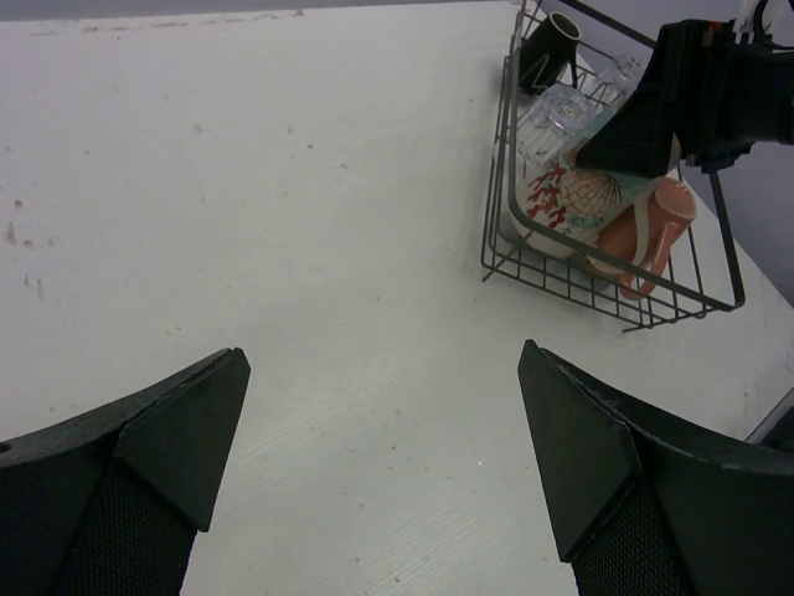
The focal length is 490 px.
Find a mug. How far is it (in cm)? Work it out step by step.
Pixel: (550, 46)
Edge pixels: (520, 51), (574, 57)
Apparent span = √((574 − 520)² + (57 − 51)²) = 54 px
Real span ≈ 6.8 cm
Distance = focal length × real span ÷ apparent span = 490 × 6.8 ÷ 54 = 61.7 cm
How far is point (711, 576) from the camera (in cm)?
6.4
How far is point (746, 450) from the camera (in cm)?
7.0
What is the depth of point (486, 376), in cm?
44.8
